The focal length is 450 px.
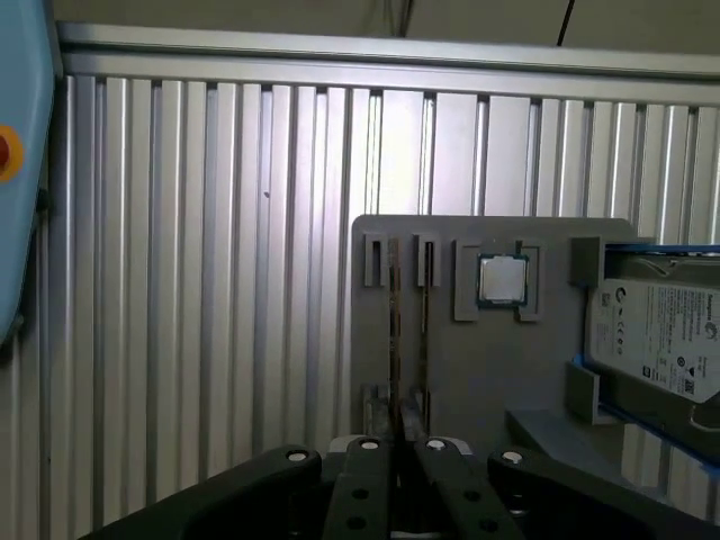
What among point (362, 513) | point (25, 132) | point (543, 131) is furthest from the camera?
point (543, 131)

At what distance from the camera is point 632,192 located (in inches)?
12.93

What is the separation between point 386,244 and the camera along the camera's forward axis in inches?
12.15

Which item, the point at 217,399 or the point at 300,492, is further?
the point at 217,399

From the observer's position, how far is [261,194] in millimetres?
323

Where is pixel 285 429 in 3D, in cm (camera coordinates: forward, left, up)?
(33.3, 5.7, -11.6)

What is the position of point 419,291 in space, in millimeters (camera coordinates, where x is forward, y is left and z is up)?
(321, -42, -13)

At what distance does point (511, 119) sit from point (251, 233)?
20.7 cm

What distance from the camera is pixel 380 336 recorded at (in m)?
0.324

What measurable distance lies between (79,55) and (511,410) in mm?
407

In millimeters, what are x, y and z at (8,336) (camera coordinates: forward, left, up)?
(303, 243, -43)

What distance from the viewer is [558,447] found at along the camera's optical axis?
0.269 meters

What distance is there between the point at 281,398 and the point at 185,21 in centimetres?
28.3

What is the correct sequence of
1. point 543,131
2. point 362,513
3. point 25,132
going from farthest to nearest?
point 543,131, point 25,132, point 362,513

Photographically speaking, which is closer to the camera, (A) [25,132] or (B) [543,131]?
(A) [25,132]

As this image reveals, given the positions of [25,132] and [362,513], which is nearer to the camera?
[362,513]

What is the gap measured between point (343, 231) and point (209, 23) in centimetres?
17.8

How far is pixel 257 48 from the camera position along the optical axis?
0.316m

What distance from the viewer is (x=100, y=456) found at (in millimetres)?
333

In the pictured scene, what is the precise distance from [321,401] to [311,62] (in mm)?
251

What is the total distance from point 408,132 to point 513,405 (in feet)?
0.708

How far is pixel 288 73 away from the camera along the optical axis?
12.54 inches

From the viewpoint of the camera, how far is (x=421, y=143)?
0.323 m
